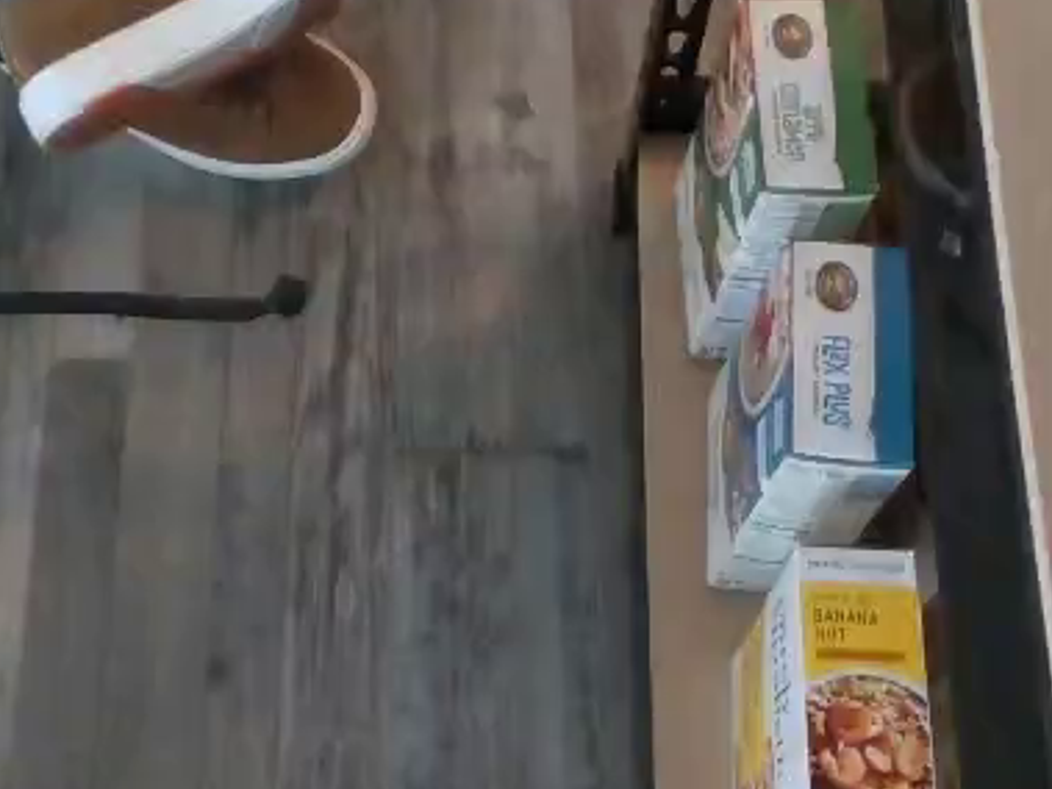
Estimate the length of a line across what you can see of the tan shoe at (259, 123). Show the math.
Real span ≈ 15.1 cm
Edges: (170, 157), (370, 83)
Apparent span = √((370 - 170)² + (157 - 83)²) = 213 px
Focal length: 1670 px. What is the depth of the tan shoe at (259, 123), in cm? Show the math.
Depth = focal length × real span / apparent span = 1670 × 15.1 / 213 = 118.4 cm
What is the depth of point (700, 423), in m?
1.029
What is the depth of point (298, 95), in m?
1.196
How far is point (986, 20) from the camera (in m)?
0.603
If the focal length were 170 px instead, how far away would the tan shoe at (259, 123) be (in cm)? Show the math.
Depth = focal length × real span / apparent span = 170 × 15.1 / 213 = 12.1 cm
